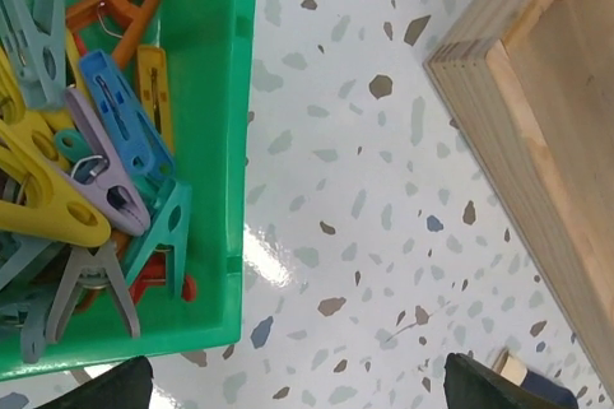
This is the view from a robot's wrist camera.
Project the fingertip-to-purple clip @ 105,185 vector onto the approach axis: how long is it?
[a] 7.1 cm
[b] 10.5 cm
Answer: a
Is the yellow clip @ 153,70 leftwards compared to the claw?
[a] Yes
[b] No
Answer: a
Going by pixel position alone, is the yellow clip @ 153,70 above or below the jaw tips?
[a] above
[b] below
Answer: a
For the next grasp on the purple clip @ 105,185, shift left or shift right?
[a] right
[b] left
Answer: b
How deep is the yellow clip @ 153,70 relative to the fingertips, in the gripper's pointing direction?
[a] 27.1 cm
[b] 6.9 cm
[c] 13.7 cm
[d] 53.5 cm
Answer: c
